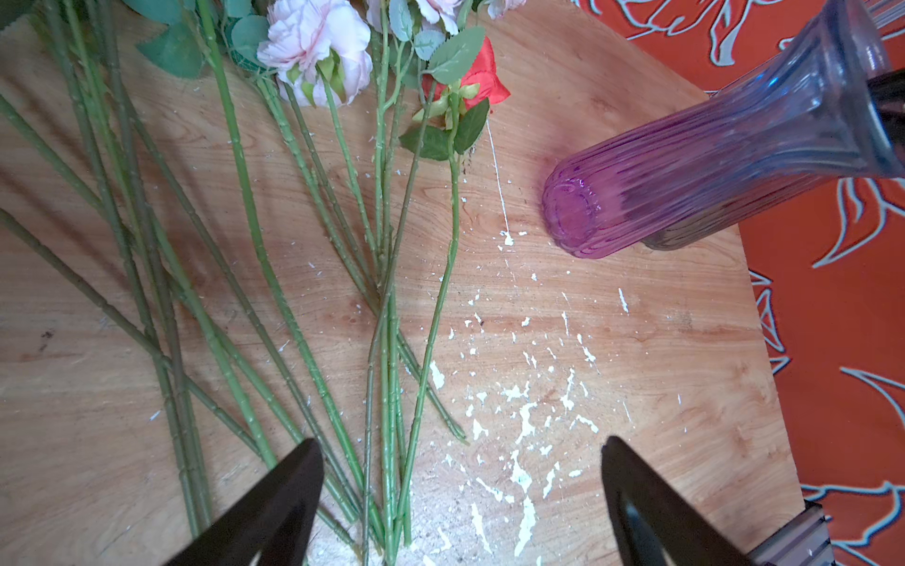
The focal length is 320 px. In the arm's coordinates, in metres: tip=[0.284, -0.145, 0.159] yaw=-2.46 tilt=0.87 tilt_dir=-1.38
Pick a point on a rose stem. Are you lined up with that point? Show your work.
Rose stem: pixel (454, 97)
Spot straight below the gripper: (353, 405)
Error right in the image ~ 0.056 m
Error up in the image ~ 0.234 m
Image right, in the arm's axes = (cos(yaw), sin(yaw)) = (cos(-2.46), sin(-2.46)) = (-0.777, -0.630)
Image up, in the arm's axes = (-sin(yaw), cos(yaw)) = (0.630, -0.777)
Move = error right * image right + error up * image up = 0.056 * (-0.777, -0.630) + 0.234 * (0.630, -0.777) = (0.104, -0.217) m
Target = tip + move = (0.284, -0.145) + (0.104, -0.217) = (0.388, -0.362) m
Distance to move = sqrt(0.104**2 + (-0.217)**2) = 0.241 m
Lined up (within 0.02 m)? 0.241 >= 0.02, so no
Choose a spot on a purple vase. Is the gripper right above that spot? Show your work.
Purple vase: pixel (670, 181)
Spot straight below the gripper: (353, 405)
Error right in the image ~ 0.212 m
Error up in the image ~ 0.160 m
Image right, in the arm's axes = (cos(yaw), sin(yaw)) = (cos(-2.46), sin(-2.46)) = (-0.777, -0.630)
Image up, in the arm's axes = (-sin(yaw), cos(yaw)) = (0.630, -0.777)
Move = error right * image right + error up * image up = 0.212 * (-0.777, -0.630) + 0.160 * (0.630, -0.777) = (-0.064, -0.258) m
Target = tip + move = (0.284, -0.145) + (-0.064, -0.258) = (0.220, -0.403) m
Distance to move = sqrt((-0.064)**2 + (-0.258)**2) = 0.266 m
Lined up (within 0.02 m)? 0.266 >= 0.02, so no
